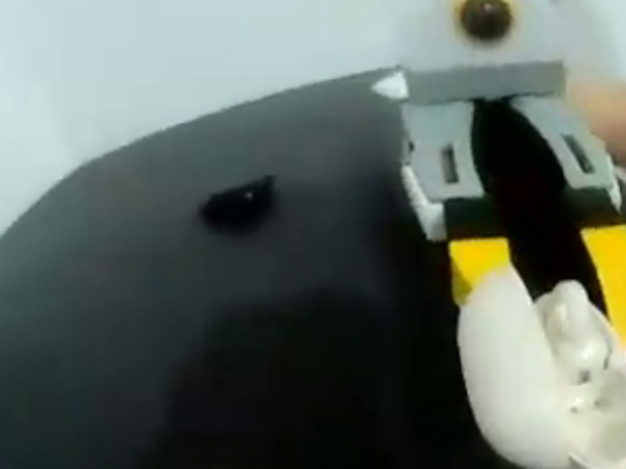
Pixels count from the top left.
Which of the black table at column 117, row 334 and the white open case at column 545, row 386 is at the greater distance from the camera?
The more distant is the black table.
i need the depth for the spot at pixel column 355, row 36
62cm from the camera.
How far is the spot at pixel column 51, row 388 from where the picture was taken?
20cm or so.
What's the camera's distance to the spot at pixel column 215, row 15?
The depth is 61cm.
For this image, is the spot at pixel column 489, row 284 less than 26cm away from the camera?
yes
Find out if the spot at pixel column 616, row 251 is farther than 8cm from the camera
yes
